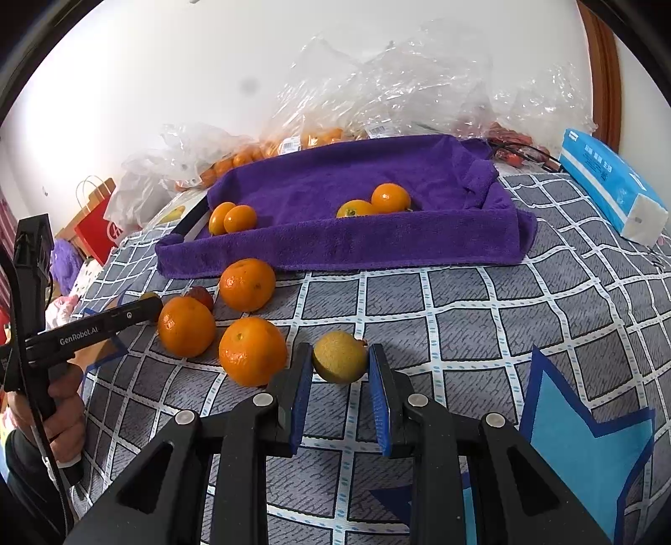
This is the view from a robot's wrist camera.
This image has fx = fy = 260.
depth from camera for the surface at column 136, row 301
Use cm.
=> 17 centimeters
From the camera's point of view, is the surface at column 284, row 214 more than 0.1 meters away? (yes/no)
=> yes
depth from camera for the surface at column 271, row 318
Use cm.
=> 17 centimeters
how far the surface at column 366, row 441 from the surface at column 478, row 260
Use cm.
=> 13 centimeters
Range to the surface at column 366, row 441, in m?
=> 0.10 meters
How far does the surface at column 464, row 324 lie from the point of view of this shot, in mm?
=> 134 millimeters
